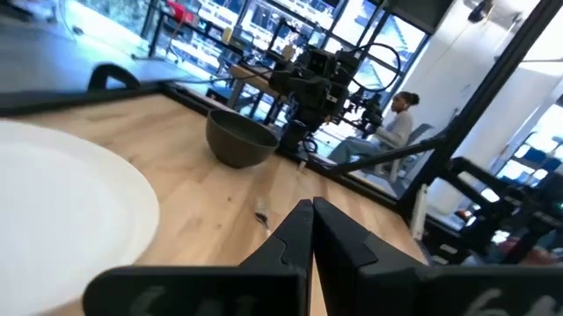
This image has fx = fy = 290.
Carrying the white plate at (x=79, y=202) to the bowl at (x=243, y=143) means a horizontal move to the right in the frame.
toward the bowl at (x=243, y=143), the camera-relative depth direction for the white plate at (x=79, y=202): farther
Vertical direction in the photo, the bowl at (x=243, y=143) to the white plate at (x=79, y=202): down.
